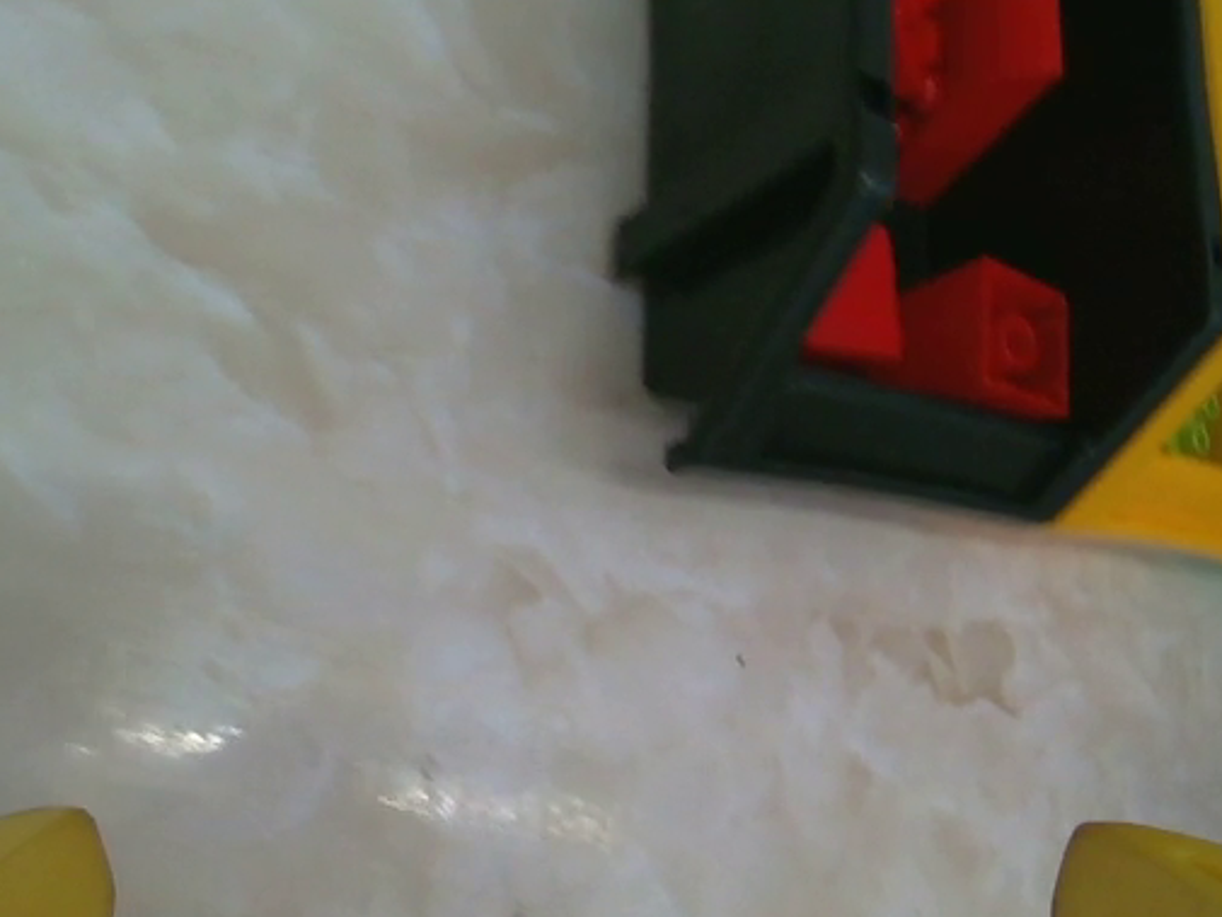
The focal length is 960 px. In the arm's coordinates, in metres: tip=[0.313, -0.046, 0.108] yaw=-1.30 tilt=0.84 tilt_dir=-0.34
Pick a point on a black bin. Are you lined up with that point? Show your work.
Black bin: at (761, 194)
Where the gripper would land if lowered vertically: (297, 794)
Error right in the image ≈ 0.064 m
Error up in the image ≈ 0.112 m
Image right, in the arm's axes = (cos(yaw), sin(yaw)) = (cos(-1.30), sin(-1.30)) = (0.267, -0.964)
Image up, in the arm's axes = (-sin(yaw), cos(yaw)) = (0.964, 0.267)
Move = error right × image right + error up × image up = 0.064 × (0.267, -0.964) + 0.112 × (0.964, 0.267) = (0.125, -0.032) m
Goal = tip + move = (0.313, -0.046) + (0.125, -0.032) = (0.438, -0.078) m
Length of the move = √(0.125² + (-0.032)²) = 0.129 m
Lined up (within 0.02 m)? 0.129 ≥ 0.02, so no
